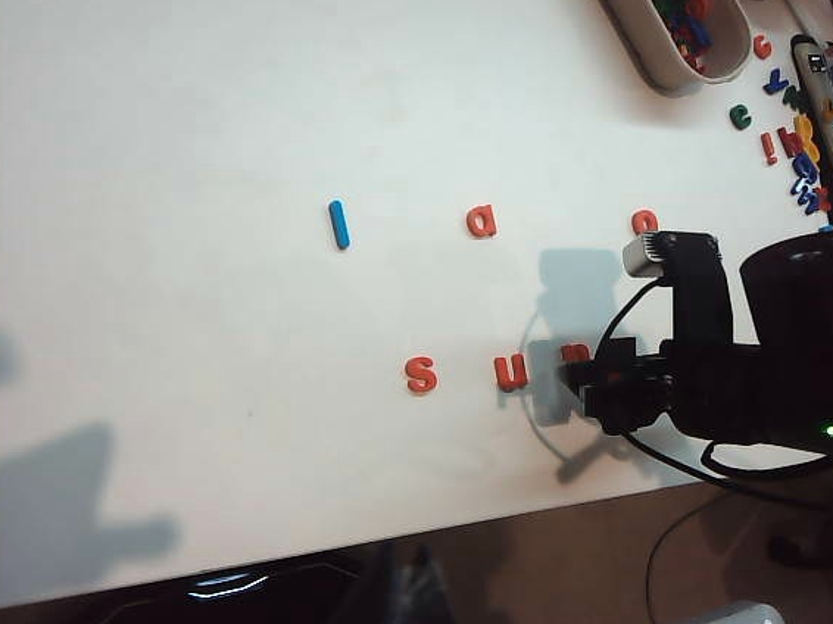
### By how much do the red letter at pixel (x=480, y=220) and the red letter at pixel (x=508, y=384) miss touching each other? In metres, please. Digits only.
0.089

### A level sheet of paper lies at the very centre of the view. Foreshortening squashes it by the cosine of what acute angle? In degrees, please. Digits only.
26

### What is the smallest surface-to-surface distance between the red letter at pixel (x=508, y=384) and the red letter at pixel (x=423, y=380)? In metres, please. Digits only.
0.048

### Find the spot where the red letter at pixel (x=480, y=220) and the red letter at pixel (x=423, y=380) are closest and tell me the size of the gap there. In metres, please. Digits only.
0.099

